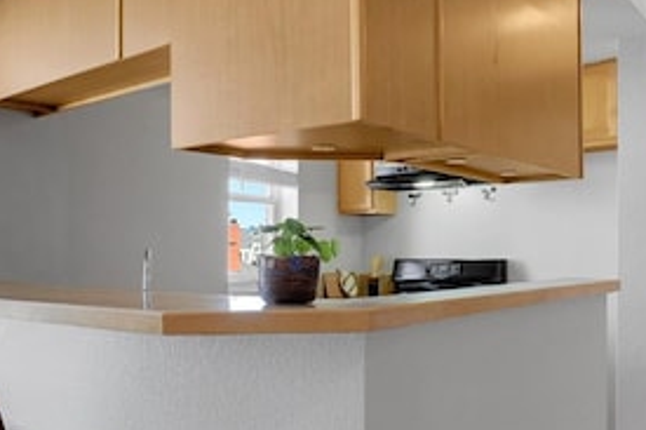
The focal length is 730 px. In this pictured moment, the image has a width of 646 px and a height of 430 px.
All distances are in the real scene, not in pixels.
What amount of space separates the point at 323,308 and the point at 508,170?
1668 millimetres

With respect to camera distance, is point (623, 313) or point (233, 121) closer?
point (233, 121)

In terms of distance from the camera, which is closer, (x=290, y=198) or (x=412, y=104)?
(x=412, y=104)

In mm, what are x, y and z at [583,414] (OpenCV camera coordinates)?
(962, 764, 2907)

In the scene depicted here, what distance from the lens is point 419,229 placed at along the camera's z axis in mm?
5581

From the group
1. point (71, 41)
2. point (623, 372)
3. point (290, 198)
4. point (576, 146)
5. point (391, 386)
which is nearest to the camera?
point (391, 386)

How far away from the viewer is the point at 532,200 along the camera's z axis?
505 centimetres

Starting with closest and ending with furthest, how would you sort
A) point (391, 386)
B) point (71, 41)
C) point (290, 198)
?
1. point (391, 386)
2. point (71, 41)
3. point (290, 198)

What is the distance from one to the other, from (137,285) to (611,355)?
2.95 metres

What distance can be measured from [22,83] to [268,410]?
1.64m

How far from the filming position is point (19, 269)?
9.77ft

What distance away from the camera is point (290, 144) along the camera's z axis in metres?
2.14

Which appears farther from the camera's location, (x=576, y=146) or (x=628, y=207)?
(x=628, y=207)

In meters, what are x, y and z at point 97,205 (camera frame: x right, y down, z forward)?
(-1.06, -0.05, 3.32)

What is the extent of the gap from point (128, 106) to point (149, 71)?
114 centimetres

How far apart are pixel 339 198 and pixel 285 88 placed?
3752mm

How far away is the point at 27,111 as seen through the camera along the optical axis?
3.03 m

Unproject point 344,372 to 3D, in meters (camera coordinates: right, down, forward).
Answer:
(0.04, 0.35, 1.63)

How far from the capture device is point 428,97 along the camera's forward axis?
2058mm

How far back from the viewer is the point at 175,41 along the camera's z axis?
82.1 inches

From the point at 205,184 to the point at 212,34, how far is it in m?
2.01

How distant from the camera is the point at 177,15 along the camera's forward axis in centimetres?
209

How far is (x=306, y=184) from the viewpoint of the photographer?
5.27 m
